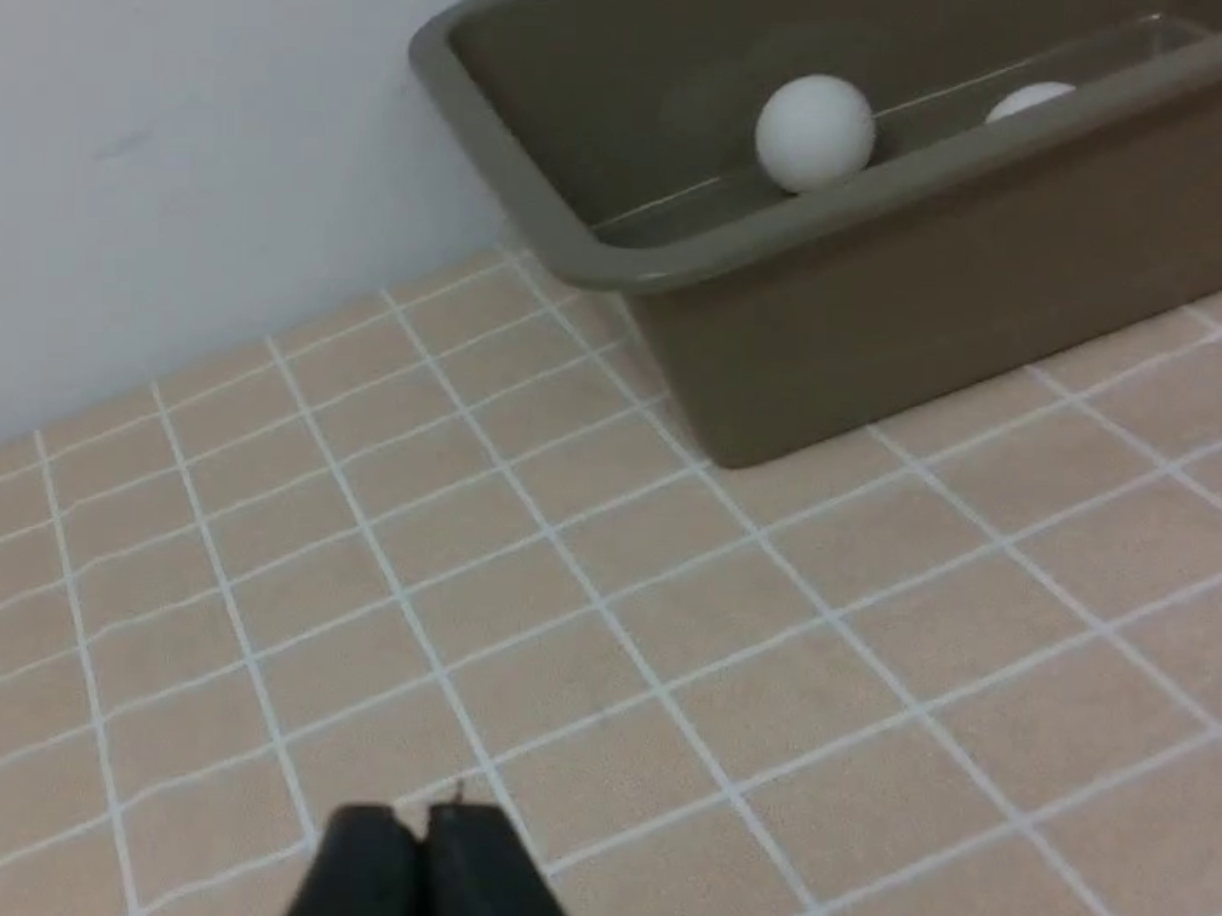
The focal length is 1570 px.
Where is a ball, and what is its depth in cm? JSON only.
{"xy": [817, 119], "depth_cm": 53.8}
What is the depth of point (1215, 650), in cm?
35.5
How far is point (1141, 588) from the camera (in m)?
0.375
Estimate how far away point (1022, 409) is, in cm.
44.0
